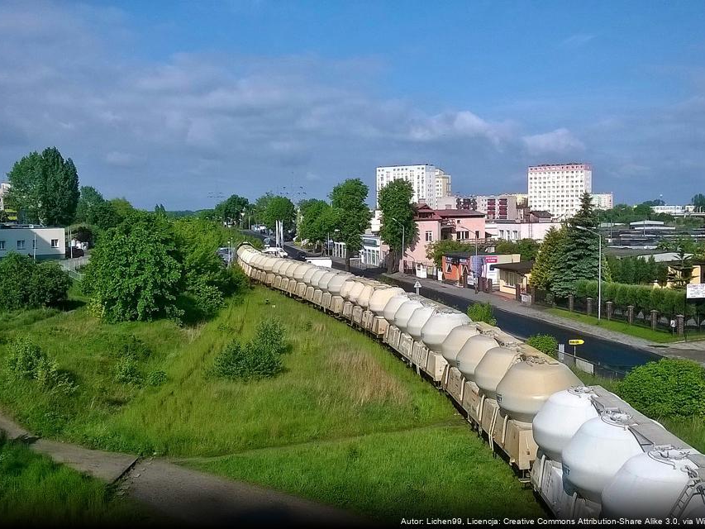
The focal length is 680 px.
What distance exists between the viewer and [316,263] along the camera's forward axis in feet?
194

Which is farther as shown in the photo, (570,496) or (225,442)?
(225,442)

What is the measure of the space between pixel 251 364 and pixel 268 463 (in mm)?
8177

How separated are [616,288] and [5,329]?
3462 cm

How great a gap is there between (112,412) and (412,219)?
6067 cm

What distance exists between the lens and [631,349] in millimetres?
34901

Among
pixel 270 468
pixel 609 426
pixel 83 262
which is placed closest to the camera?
pixel 609 426

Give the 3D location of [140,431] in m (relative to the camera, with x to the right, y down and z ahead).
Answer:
(-5.55, 4.37, 17.84)

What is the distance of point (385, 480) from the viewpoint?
45.7 feet

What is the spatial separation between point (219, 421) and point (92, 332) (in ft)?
48.5

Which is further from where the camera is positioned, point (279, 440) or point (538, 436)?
point (279, 440)

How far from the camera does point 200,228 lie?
161 ft

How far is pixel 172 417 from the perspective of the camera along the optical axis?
18.9m

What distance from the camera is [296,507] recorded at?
12894 millimetres

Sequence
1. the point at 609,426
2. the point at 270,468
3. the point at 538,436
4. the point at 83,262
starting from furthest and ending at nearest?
1. the point at 83,262
2. the point at 270,468
3. the point at 538,436
4. the point at 609,426

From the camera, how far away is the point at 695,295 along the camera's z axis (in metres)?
37.1

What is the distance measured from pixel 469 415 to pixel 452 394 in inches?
70.8

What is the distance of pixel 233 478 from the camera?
14737 mm

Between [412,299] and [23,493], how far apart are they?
53.5 ft

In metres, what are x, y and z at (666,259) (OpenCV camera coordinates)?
(26.25, -0.38, 57.82)

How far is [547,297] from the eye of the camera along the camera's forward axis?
5094cm

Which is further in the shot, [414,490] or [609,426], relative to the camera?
[414,490]

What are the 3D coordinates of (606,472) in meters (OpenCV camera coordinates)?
(3.69, 3.03, 10.04)
